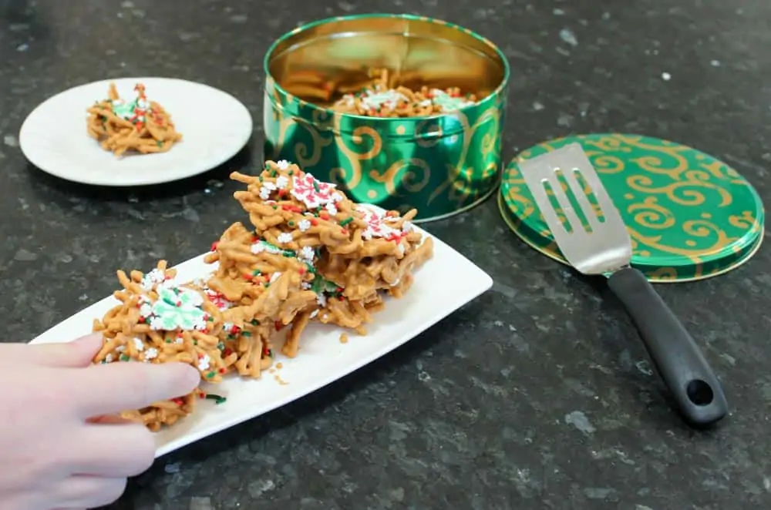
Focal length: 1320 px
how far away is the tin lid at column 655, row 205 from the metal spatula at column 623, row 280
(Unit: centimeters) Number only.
12.3
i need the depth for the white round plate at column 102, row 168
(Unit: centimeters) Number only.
91.8
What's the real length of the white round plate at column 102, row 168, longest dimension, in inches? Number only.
6.7
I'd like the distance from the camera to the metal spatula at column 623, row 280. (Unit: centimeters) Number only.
80.2
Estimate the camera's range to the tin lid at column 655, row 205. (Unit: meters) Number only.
0.907
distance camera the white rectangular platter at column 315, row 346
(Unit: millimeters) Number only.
771
